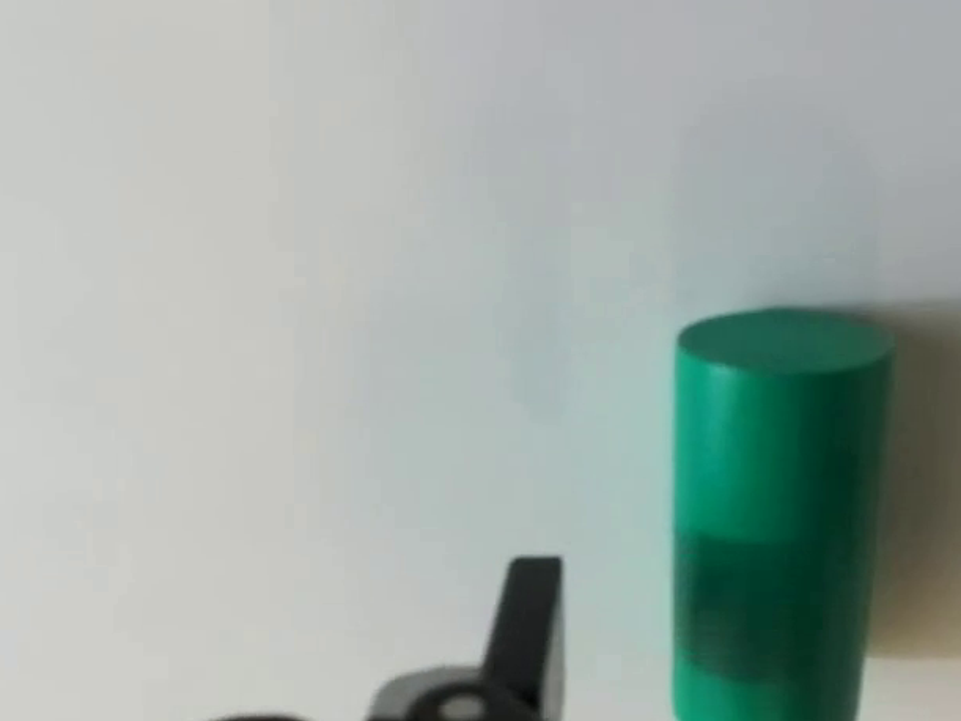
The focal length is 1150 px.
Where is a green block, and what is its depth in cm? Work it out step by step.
Location: (777, 539)
Edge pixels: (673, 523), (877, 543)
Apparent size = sqrt((877 - 673)**2 + (543 - 523)**2) = 205 px
Actual size ~ 2.8 cm
Distance from the camera = focal length * actual size / apparent size = 1150 * 2.8 / 205 = 15.7 cm
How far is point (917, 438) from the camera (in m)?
0.174
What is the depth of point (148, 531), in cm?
19.3
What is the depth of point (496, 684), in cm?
12.5
